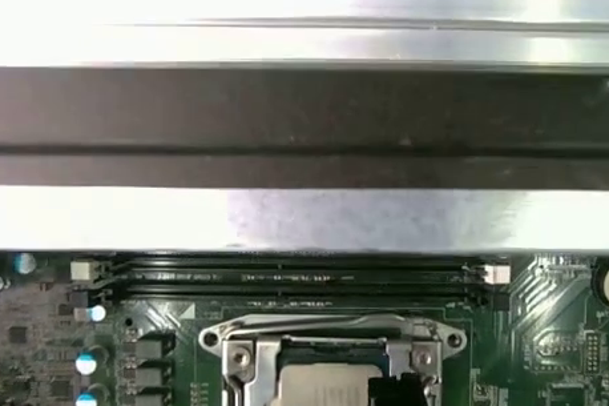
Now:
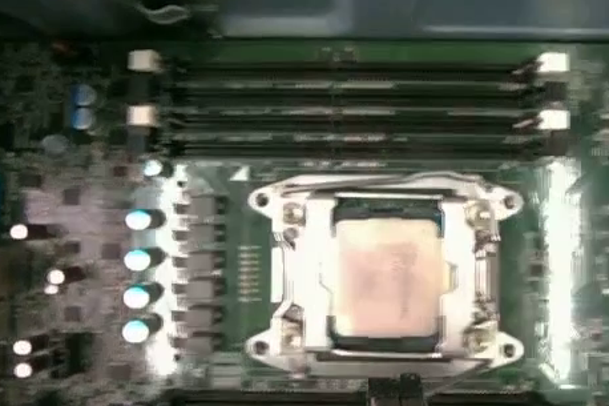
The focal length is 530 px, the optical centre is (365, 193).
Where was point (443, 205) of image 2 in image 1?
[388, 348]
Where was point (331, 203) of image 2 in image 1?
[277, 345]
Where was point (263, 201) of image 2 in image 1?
[212, 340]
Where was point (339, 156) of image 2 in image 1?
[286, 297]
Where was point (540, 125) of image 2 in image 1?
[483, 278]
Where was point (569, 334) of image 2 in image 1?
out of view
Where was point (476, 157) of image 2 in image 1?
[422, 297]
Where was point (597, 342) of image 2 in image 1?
out of view
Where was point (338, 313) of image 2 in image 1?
out of view
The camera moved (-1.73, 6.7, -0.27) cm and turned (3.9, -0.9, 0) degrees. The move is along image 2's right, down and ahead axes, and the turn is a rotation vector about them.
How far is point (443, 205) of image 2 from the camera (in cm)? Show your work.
In image 1: (388, 348)
Lens distortion: small
Corrected for the turn = (388, 348) rotated by (-3.9, 0.9, 0) degrees = (397, 388)
Shift in y = 388 − 205 = 183 px
Pixels from centre = 388 − 193 = 195 px
Depth = (focal length × move down − pixels from centre × move ahead) ÷ shift = (530 × 6.7 − 195 × (-0.27)) ÷ 183 = (3551 − (-52.65)) ÷ 183 = 3603.65 ÷ 183 = 19.7 cm
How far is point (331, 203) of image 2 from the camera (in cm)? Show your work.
In image 1: (277, 345)
Lens distortion: small
Corrected for the turn = (277, 345) rotated by (-3.9, 0.9, 0) degrees = (284, 384)
Shift in y = 384 − 203 = 181 px
Pixels from centre = 384 − 193 = 191 px
Depth = (focal length × move down − pixels from centre × move ahead) ÷ shift = (530 × 6.7 − 191 × (-0.27)) ÷ 181 = (3551 − (-51.57)) ÷ 181 = 3602.57 ÷ 181 = 19.9 cm
